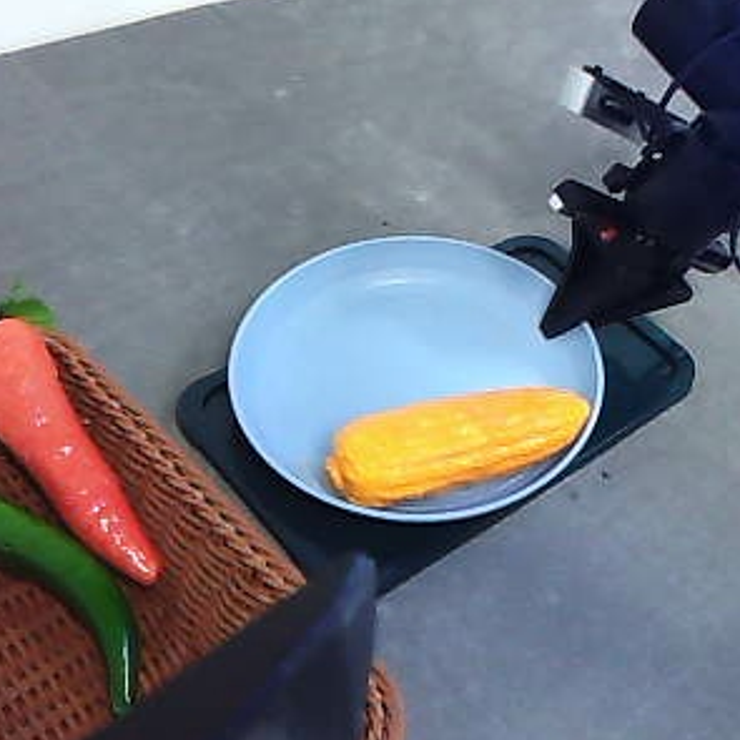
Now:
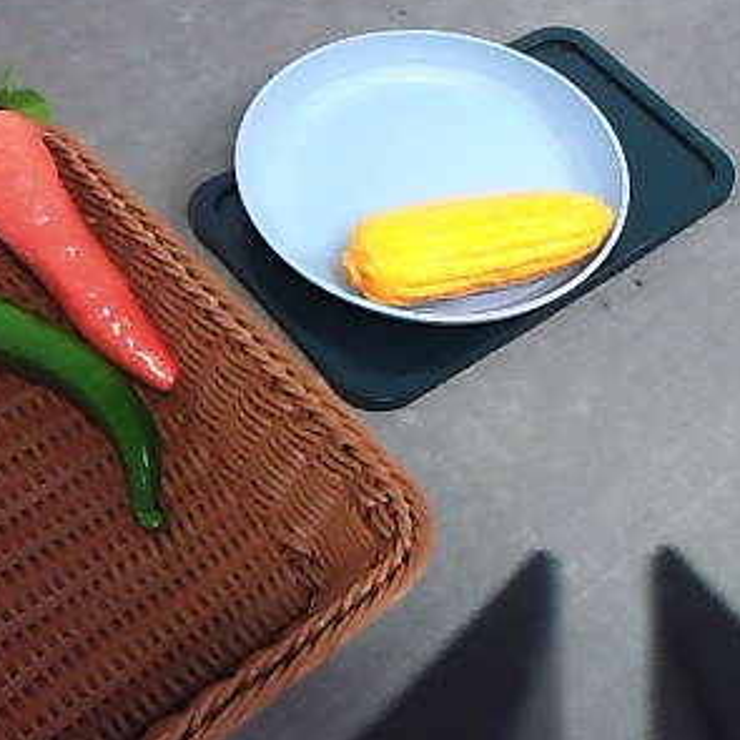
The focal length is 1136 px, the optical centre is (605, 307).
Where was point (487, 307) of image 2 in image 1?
[463, 504]
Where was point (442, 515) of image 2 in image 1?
[413, 707]
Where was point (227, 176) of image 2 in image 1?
[215, 378]
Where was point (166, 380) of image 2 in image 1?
[149, 575]
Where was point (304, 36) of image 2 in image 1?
[293, 246]
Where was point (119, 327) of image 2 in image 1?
[107, 523]
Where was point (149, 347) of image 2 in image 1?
[134, 543]
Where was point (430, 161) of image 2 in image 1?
[408, 361]
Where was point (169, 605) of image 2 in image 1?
out of view
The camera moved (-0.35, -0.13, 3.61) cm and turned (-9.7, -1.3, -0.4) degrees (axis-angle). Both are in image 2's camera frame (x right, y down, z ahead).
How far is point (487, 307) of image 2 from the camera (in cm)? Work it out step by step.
Match in image 1: (463, 504)
Lens distortion: small
Without the rotation = (463, 504) rotated by (9.7, 1.3, 0.4) degrees = (490, 309)
Parallax in x = 490 - 487 = 3 px, too small to triangulate
Depth by eye ≈ 56.0 cm
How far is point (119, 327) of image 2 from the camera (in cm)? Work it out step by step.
Match in image 1: (107, 523)
Lens distortion: small
Without the rotation = (107, 523) rotated by (9.7, 1.3, 0.4) degrees = (145, 324)
Parallax in x = 145 - 119 = 26 px
Pixels from centre = 145 - 605 = -460 px
Depth = (focal length * move right - pixels from centre * move ahead) / parallax = (1136 * (-0.35) - (-460) * 3.61) / 26 = (-397.6 - (-1660.6)) / 26 = 1263 / 26 = 48.6 cm
